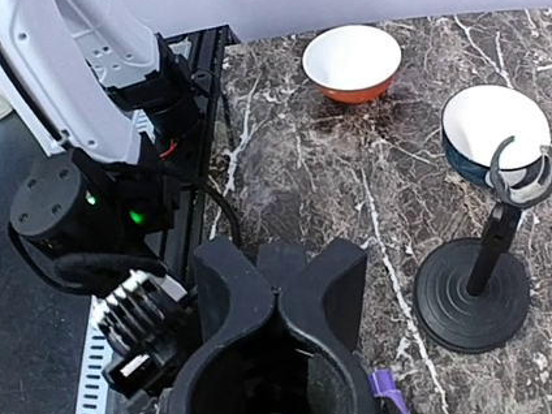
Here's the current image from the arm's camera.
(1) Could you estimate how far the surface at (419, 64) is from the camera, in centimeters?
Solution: 54.6
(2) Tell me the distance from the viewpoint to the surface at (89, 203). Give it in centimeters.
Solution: 25.5
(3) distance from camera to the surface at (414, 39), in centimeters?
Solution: 57.3
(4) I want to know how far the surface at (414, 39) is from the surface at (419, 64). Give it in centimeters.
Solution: 5.3
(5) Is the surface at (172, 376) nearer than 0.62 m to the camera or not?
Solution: yes
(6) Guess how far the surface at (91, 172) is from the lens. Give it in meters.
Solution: 0.282
